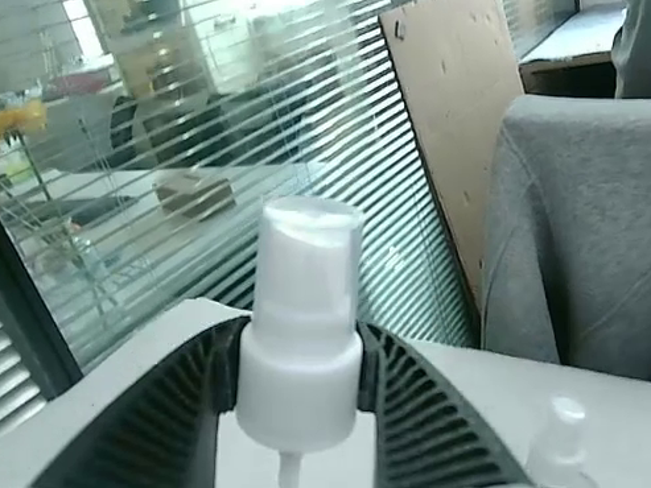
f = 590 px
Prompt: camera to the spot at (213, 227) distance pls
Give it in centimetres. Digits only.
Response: 91.6

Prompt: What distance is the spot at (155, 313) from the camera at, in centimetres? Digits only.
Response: 84.2

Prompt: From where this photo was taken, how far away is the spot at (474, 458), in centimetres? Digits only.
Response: 9.1

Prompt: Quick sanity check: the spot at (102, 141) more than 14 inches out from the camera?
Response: Yes.

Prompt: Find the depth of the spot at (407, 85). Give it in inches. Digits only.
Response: 48.0

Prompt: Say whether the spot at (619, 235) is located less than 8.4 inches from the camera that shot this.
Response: No.

